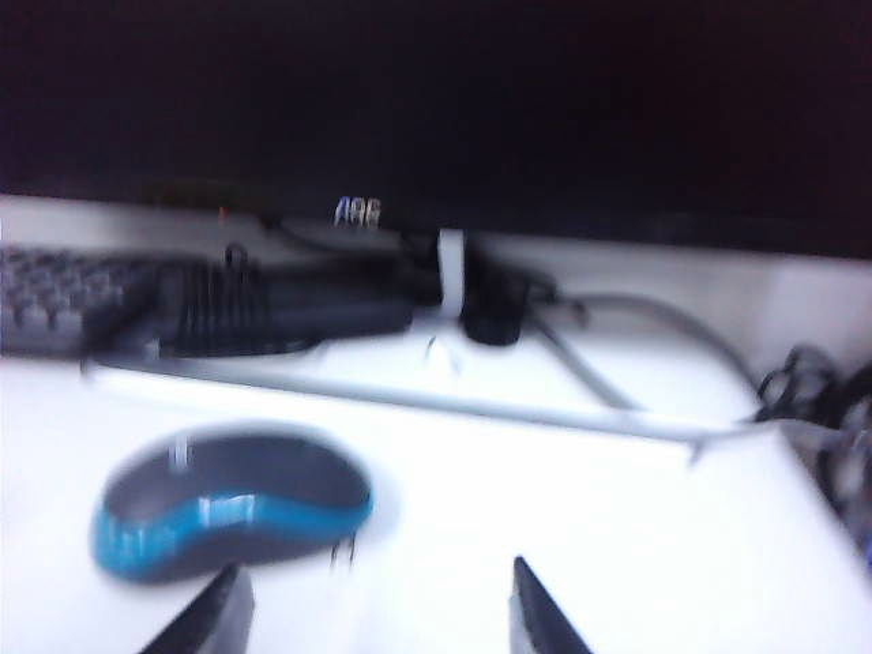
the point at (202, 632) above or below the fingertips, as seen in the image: below
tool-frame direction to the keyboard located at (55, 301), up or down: down
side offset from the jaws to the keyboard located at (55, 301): 21.3 cm left
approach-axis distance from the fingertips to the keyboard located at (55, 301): 23.7 cm
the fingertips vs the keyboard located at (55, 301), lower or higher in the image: lower
